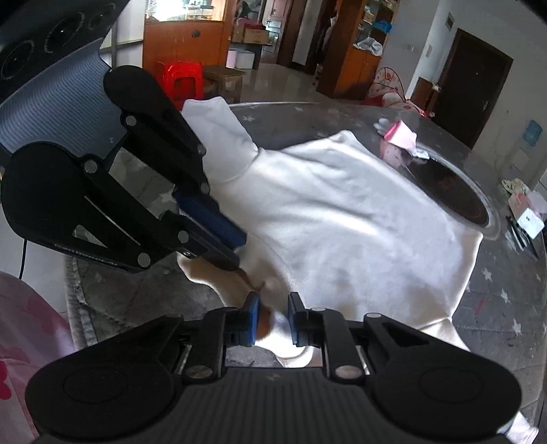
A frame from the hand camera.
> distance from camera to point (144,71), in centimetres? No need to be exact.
The camera is 13 cm from point (144,71).
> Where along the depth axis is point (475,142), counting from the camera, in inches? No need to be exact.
Around 119 in.
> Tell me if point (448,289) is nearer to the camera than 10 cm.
No.
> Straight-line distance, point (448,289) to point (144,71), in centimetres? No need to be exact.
It's about 33 cm.
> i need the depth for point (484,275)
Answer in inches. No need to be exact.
It's 10 in away.
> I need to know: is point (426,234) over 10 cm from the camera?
Yes.
